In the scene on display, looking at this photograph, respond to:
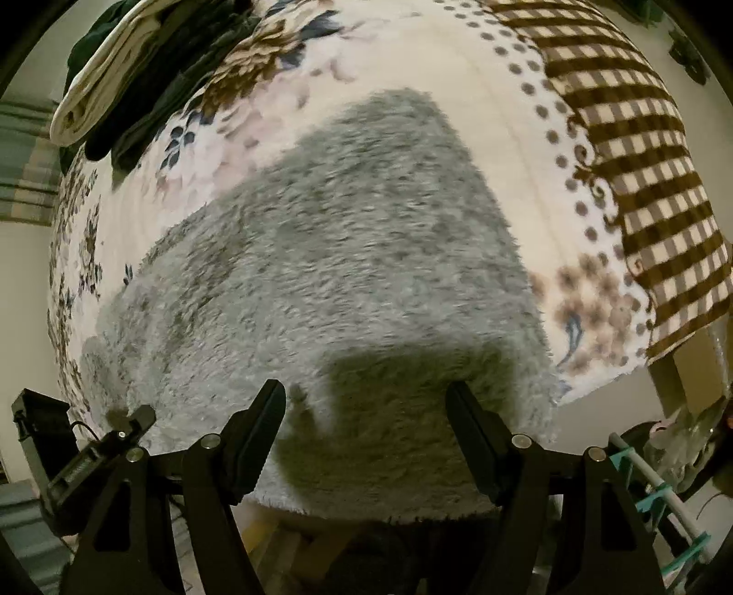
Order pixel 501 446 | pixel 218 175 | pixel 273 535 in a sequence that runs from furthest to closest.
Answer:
pixel 273 535, pixel 218 175, pixel 501 446

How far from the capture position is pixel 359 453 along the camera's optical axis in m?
0.143

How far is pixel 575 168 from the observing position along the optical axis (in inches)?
5.64

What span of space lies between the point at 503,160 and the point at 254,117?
8.40 inches

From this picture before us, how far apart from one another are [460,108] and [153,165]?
0.369 metres

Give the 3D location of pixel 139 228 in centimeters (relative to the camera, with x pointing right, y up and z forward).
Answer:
(-29.7, 10.7, 27.3)

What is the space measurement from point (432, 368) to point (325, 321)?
6.1 centimetres

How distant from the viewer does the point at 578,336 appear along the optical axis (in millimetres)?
153

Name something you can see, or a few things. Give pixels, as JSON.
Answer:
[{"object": "grey fluffy pants", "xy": [347, 274]}, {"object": "teal rack", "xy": [660, 494]}, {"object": "floral blanket", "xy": [481, 73]}]

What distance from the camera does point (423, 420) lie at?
134 mm

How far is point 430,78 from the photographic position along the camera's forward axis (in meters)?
0.153

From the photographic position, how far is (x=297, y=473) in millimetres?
153

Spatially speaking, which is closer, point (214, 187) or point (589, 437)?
point (589, 437)

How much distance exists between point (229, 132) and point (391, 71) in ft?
0.522

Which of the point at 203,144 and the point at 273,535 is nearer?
the point at 203,144

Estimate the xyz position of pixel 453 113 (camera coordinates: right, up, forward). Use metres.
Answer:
(0.063, 0.138, 0.156)

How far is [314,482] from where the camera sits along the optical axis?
150 mm

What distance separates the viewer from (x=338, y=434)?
14.6 cm
